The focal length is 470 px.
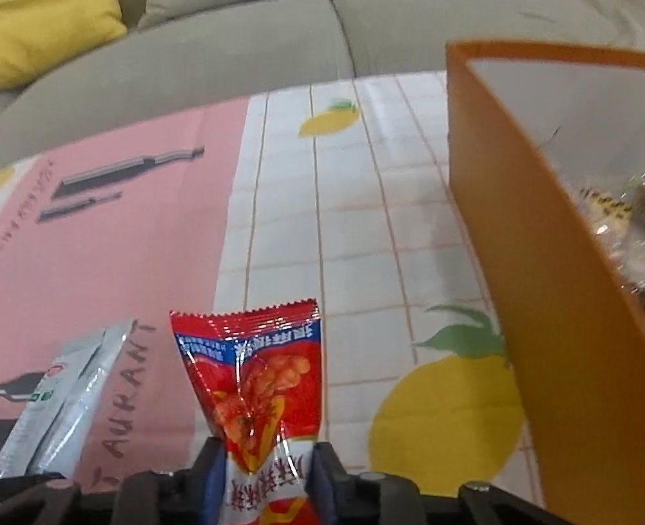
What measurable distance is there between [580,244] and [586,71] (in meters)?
0.221

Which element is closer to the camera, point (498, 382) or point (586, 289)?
point (586, 289)

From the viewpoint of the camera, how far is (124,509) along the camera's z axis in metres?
0.069

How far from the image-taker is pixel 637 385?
0.386ft

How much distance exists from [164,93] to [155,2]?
17.12 inches

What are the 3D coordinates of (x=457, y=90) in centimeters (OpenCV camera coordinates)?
(8.7, -11.1, 28.8)

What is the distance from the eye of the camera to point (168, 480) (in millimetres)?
87

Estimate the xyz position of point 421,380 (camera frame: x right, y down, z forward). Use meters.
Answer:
(0.053, 0.061, 0.247)

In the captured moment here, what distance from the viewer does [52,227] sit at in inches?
16.50

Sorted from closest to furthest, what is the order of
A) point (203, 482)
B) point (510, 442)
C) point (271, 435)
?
point (203, 482), point (271, 435), point (510, 442)

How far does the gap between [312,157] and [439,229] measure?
145mm

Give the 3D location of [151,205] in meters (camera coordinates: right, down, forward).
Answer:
(-0.149, -0.054, 0.408)

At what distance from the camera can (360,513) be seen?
86 mm

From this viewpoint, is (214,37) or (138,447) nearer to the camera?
(138,447)

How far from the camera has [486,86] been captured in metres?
0.231

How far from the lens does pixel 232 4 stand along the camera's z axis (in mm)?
884

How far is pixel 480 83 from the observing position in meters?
0.239

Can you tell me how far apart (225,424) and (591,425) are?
0.128 m

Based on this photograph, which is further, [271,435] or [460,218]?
[460,218]

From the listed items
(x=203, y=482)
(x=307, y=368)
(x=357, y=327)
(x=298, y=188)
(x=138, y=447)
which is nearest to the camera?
(x=203, y=482)

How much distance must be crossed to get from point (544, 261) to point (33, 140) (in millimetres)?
705

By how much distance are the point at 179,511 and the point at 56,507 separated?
0.92 inches

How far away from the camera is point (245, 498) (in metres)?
0.121
